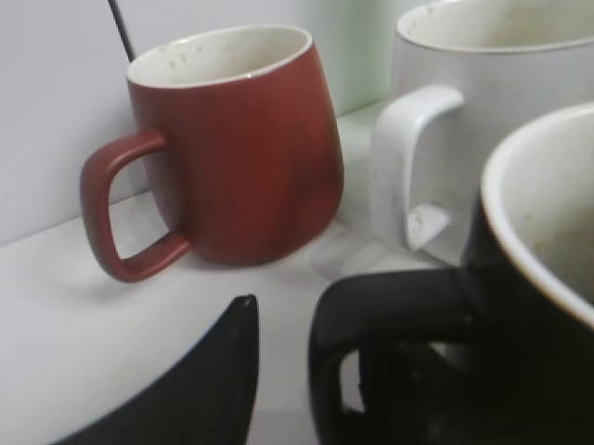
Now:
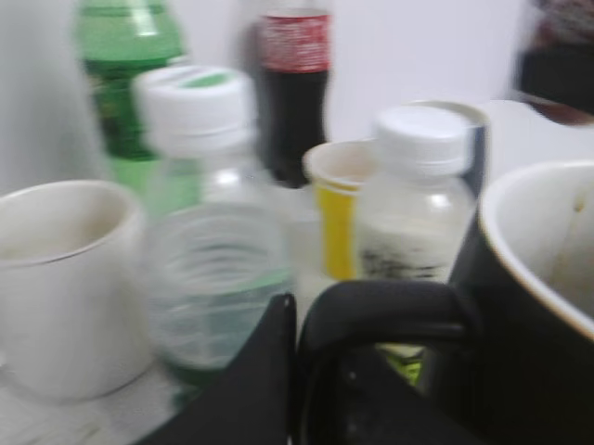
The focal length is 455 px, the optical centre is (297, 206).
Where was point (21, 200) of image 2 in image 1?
[426, 20]
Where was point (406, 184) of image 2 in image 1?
out of view
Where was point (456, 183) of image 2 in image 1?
out of view
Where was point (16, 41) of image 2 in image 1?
out of view
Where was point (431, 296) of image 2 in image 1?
on the gripper
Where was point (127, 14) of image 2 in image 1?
out of view
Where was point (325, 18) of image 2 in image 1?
out of view
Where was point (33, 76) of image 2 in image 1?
out of view
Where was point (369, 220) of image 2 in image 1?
out of view
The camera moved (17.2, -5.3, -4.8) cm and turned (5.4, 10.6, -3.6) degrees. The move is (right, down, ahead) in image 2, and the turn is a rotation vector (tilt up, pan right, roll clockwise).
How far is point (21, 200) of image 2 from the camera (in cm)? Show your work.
In image 1: (426, 20)
Lens distortion: small
With the camera's turn undone = (426, 20) rotated by (-5.4, -10.6, 3.6) degrees = (345, 79)
Disparity in x = 345 - 21 = 324 px
Pixels from centre = 345 - 297 = 48 px
Depth = (focal length × move right - pixels from centre × move ahead) / disparity = (455 × 17.2 - 48 × (-4.8)) / 324 = (7826 - (-230.4)) / 324 = 8056.4 / 324 = 24.9 cm
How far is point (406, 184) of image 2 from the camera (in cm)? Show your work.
In image 1: out of view, so can't triangulate
Depth by eye ≈ 19.1 cm
